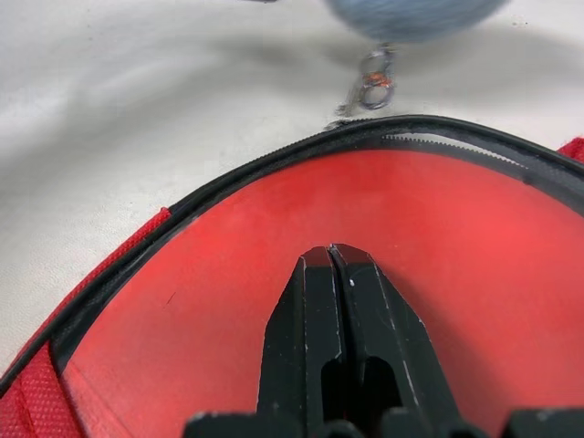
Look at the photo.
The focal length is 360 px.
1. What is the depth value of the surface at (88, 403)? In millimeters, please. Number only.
91
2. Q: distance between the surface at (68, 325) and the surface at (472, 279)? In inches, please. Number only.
4.5
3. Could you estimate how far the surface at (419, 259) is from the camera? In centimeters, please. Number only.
10.3
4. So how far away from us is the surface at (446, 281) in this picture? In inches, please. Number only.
3.9
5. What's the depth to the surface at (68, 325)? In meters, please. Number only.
0.101
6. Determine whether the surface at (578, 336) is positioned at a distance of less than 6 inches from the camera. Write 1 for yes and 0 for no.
1
